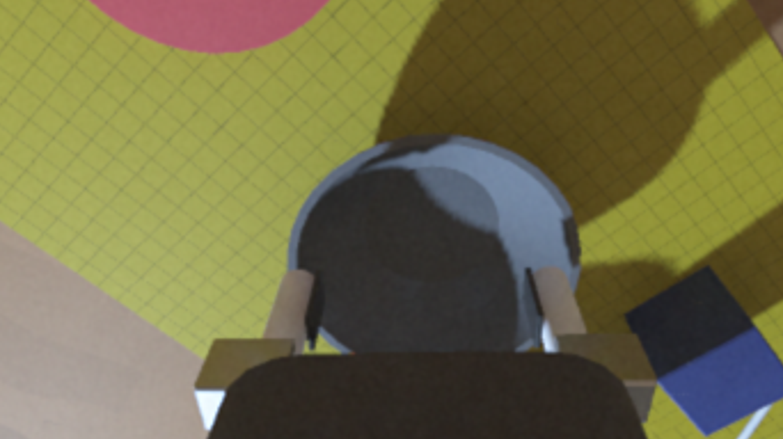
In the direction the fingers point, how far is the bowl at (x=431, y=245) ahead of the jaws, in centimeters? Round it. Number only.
3
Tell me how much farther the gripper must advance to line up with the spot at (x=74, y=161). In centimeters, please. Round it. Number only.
4
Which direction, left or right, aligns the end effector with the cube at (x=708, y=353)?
right
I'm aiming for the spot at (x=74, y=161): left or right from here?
left
